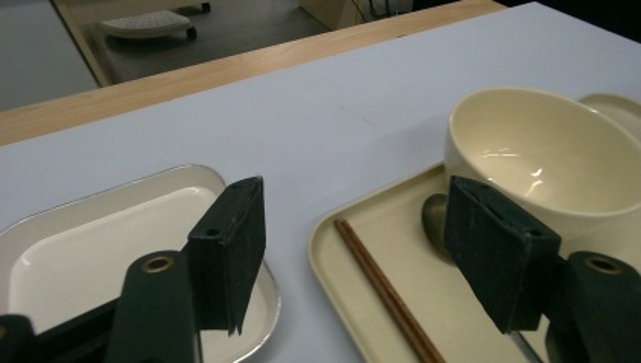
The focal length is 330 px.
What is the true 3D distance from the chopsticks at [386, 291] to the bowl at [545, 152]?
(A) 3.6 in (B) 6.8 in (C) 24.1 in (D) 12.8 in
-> (B)
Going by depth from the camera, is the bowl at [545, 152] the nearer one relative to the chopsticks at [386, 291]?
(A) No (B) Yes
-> (A)
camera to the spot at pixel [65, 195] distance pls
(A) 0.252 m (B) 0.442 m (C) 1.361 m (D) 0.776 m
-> (A)
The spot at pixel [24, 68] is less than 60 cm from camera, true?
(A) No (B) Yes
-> (A)
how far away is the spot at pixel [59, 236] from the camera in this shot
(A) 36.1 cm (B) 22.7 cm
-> (B)
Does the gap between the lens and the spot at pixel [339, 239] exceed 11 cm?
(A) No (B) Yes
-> (B)
